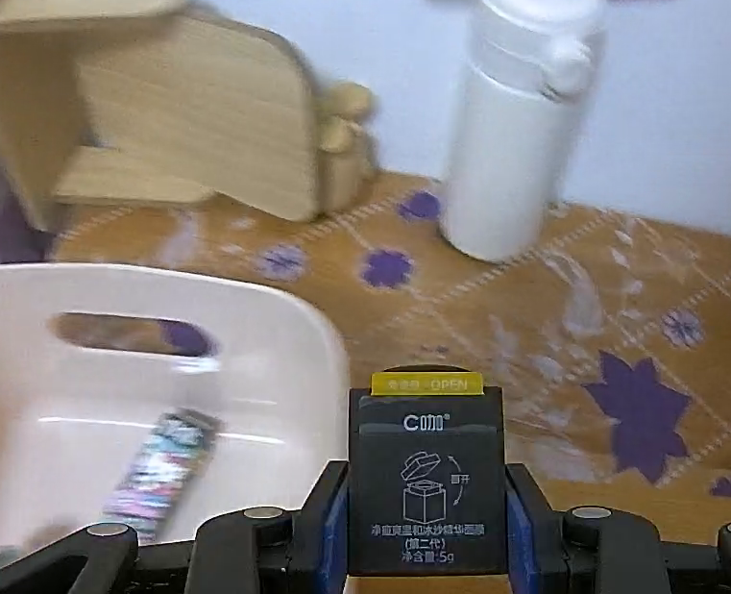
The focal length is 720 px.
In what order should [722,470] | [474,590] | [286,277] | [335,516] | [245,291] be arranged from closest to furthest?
1. [335,516]
2. [245,291]
3. [474,590]
4. [722,470]
5. [286,277]

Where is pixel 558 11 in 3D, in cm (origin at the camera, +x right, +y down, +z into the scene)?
(8.4, -12.8, 29.3)

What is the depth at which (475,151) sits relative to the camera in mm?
367

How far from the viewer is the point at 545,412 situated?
37.5cm

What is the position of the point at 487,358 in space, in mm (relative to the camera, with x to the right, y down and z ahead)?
(67, 34, 393)

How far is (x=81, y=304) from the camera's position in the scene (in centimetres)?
29.4

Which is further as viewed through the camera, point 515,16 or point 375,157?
point 375,157

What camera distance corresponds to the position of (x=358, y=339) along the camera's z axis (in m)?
0.398

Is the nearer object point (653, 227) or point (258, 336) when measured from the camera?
point (258, 336)

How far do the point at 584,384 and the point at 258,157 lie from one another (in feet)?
0.731

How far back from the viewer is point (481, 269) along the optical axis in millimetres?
428

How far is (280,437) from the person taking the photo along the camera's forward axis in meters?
0.351

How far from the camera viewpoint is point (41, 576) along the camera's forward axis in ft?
0.275

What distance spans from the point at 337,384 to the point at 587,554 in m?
0.158

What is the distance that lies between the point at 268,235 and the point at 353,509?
0.326m

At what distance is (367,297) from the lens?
0.415 metres

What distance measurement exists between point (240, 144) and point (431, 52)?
12.0 cm
